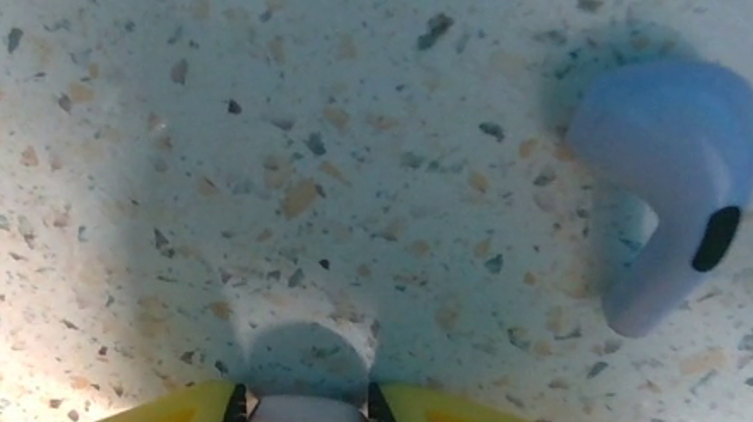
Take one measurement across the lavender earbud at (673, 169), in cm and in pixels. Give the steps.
Physical span ≈ 2.3 cm
Edges: (650, 61), (699, 286)
Span in the image = √((699 − 650)² + (286 − 61)²) = 230 px
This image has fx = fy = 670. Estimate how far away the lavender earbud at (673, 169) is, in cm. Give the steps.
Depth = focal length × physical span / span in the image = 670 × 2.3 / 230 = 6.7 cm
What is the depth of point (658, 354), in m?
0.082
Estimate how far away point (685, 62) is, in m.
0.062
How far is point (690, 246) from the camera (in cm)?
6.2
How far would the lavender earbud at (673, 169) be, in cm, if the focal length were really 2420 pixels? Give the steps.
Depth = focal length × physical span / span in the image = 2420 × 2.3 / 230 = 24.2 cm
